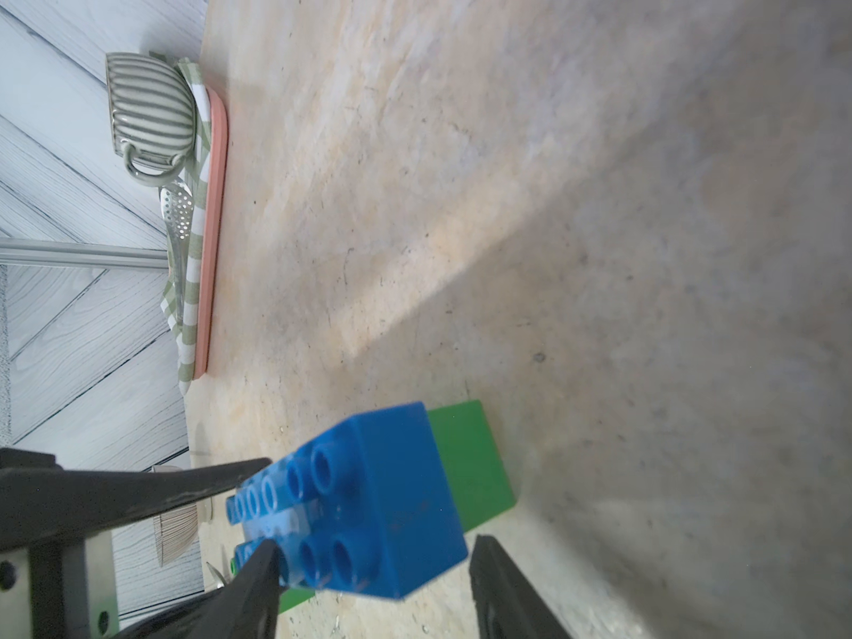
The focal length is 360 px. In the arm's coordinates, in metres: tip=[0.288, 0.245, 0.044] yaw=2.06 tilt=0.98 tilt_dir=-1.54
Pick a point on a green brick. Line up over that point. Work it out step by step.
Green brick: at (474, 459)
Spot straight below the gripper: (384, 543)
Offset right in the image ≈ 0.008 m
Offset up in the image ≈ 0.017 m
Image right, in the arm's axes = (cos(yaw), sin(yaw)) = (cos(2.06), sin(2.06)) = (-0.470, 0.883)
Image up, in the arm's axes = (-sin(yaw), cos(yaw)) = (-0.883, -0.470)
Move = offset right * image right + offset up * image up = 0.008 * (-0.470, 0.883) + 0.017 * (-0.883, -0.470) = (-0.019, -0.001) m
New position = tip + move = (0.288, 0.245) + (-0.019, -0.001) = (0.269, 0.244) m
Length of the move = sqrt((-0.019)^2 + (-0.001)^2) = 0.019 m
Lined up before moving (within 0.02 m)? 0.019 < 0.02, so yes
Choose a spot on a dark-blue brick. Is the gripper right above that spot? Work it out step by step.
Dark-blue brick: at (385, 498)
Spot straight below the gripper: (384, 543)
Offset right in the image ≈ 0.019 m
Offset up in the image ≈ 0.024 m
Image right, in the arm's axes = (cos(yaw), sin(yaw)) = (cos(2.06), sin(2.06)) = (-0.470, 0.883)
Image up, in the arm's axes = (-sin(yaw), cos(yaw)) = (-0.883, -0.470)
Move = offset right * image right + offset up * image up = 0.019 * (-0.470, 0.883) + 0.024 * (-0.883, -0.470) = (-0.030, 0.005) m
New position = tip + move = (0.288, 0.245) + (-0.030, 0.005) = (0.258, 0.250) m
Length of the move = sqrt((-0.030)^2 + 0.005^2) = 0.030 m
Lined up (within 0.02 m)? 0.030 >= 0.02, so no
